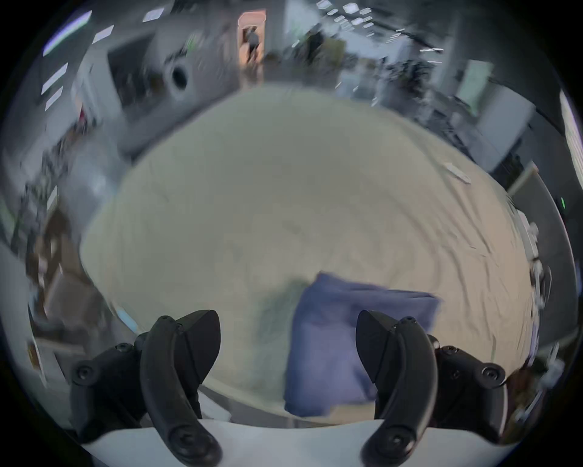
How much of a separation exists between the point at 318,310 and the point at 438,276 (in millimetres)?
250

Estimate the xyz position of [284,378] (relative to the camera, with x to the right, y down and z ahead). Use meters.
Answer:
(-0.010, 0.193, 0.180)

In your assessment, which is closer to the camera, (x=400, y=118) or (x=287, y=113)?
(x=287, y=113)

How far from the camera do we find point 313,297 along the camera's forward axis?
0.23 meters

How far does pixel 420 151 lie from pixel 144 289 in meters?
0.88

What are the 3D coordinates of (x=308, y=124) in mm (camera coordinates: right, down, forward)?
(57, -359, 490)

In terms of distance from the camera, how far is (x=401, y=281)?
0.808 ft

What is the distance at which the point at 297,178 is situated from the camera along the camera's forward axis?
35.5cm

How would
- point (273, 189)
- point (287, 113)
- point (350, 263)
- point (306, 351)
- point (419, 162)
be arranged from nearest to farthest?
point (306, 351) → point (350, 263) → point (273, 189) → point (419, 162) → point (287, 113)

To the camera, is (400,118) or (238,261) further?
(400,118)

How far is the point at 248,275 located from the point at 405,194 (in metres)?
0.39

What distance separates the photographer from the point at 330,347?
0.648 feet

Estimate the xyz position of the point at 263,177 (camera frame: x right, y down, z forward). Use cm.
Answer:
(-6.2, -12.4, 35.6)

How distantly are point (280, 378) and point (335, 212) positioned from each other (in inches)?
11.25

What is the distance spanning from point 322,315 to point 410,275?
173 millimetres

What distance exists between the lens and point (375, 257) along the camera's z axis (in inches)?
10.60

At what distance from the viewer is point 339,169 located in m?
0.37

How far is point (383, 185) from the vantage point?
0.36m

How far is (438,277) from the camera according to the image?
24.6 cm

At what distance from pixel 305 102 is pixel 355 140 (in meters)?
0.37

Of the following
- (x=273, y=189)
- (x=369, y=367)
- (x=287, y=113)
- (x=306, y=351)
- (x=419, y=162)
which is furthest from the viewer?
(x=287, y=113)

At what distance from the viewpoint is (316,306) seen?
0.22 meters
